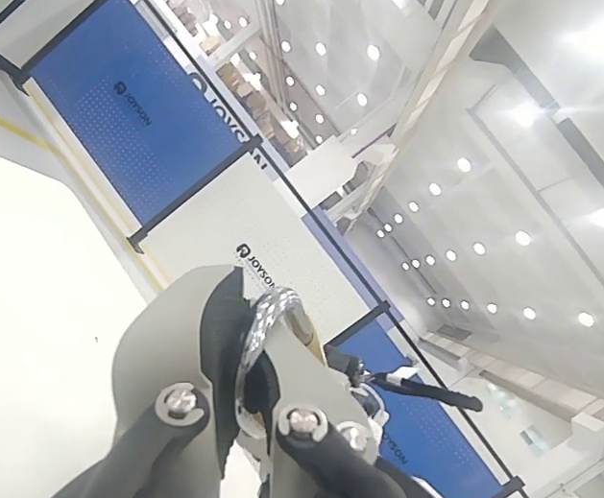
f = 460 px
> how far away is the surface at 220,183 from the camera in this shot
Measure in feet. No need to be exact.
11 feet
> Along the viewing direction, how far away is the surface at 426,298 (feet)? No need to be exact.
23 feet
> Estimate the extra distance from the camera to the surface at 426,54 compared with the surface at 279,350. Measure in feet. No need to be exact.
17 feet
